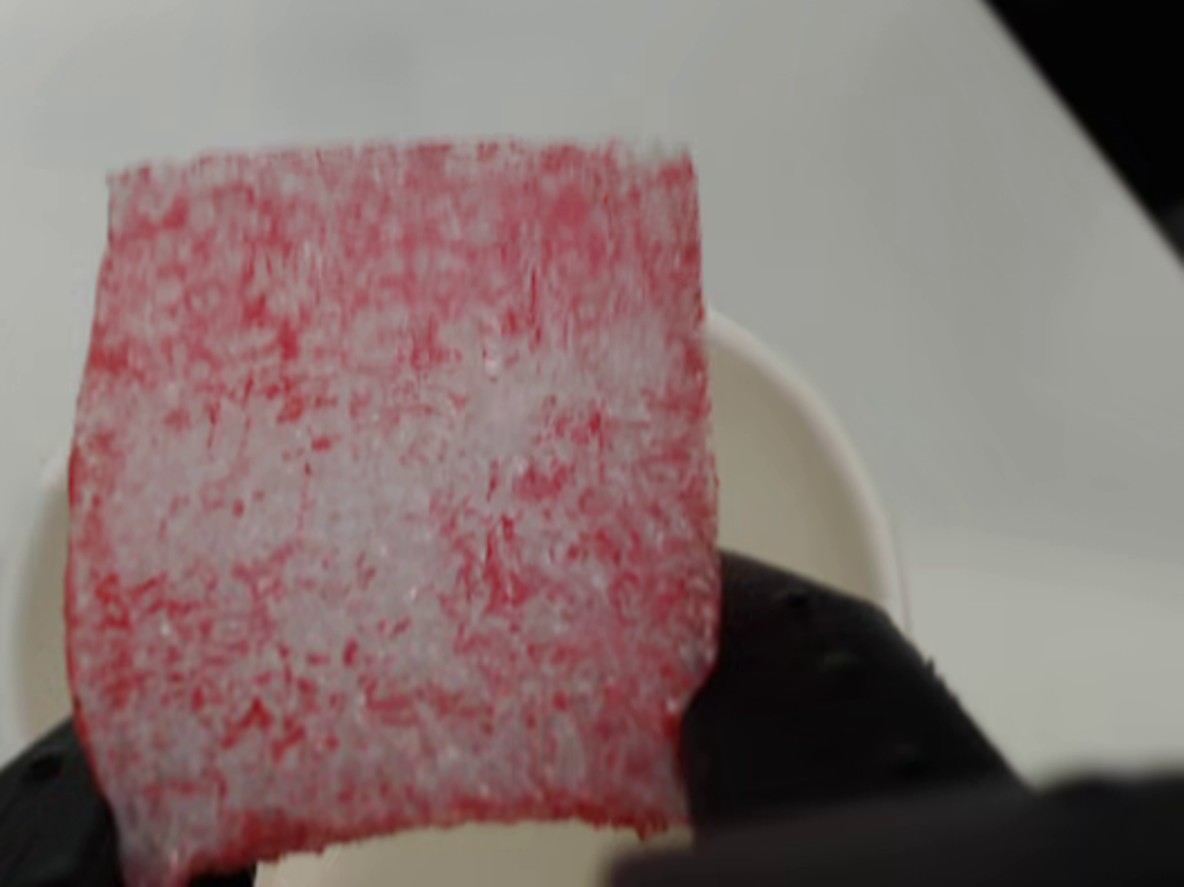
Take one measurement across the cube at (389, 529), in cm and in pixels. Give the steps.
Physical size ≈ 4.4 cm
Edges: (364, 147), (409, 826)
Size in the image = √((409 - 364)² + (826 - 147)²) = 680 px
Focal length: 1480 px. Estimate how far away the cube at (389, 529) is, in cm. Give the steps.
Depth = focal length · physical size / size in the image = 1480 · 4.4 / 680 = 9.6 cm
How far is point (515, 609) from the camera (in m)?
0.091
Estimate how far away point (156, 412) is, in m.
0.093
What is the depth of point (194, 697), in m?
0.089
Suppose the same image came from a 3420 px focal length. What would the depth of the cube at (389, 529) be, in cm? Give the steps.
Depth = focal length · physical size / size in the image = 3420 · 4.4 / 680 = 22.1 cm
